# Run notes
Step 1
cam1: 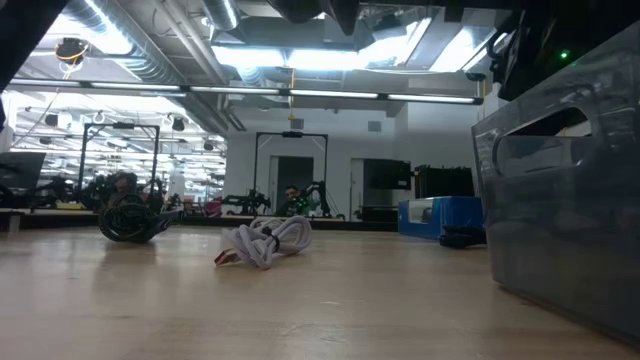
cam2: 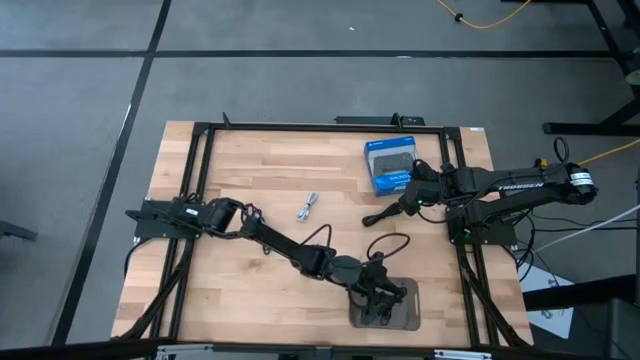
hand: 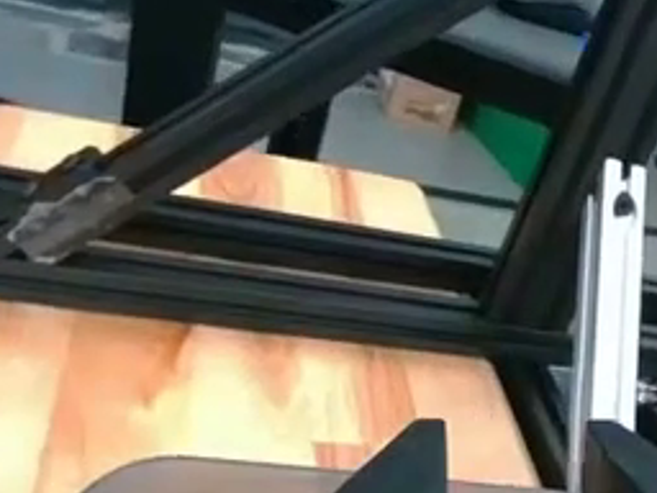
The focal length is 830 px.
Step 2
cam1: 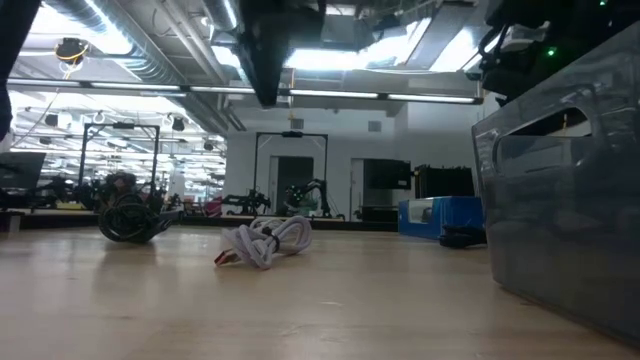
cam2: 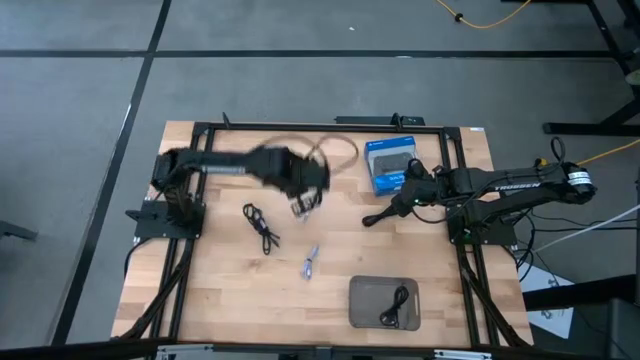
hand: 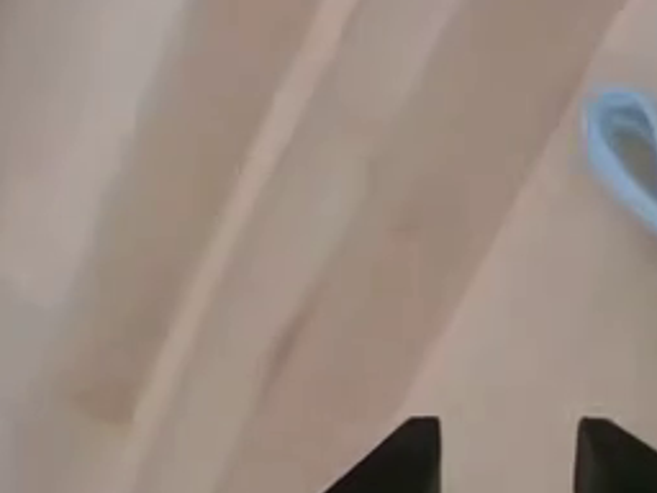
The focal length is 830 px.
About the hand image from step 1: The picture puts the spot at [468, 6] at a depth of 0.312 m.
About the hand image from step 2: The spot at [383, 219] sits 0.299 m from the camera.
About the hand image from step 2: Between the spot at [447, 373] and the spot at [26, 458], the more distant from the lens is the spot at [26, 458].
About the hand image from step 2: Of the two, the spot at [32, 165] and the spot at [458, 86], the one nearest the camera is the spot at [458, 86].
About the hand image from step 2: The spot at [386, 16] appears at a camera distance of 0.296 m.
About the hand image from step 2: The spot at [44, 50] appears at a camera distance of 0.350 m.
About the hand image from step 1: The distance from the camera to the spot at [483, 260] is 0.416 m.
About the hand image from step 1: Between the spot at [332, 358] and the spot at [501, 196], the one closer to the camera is the spot at [332, 358].
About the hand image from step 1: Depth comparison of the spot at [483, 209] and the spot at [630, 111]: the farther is the spot at [483, 209].
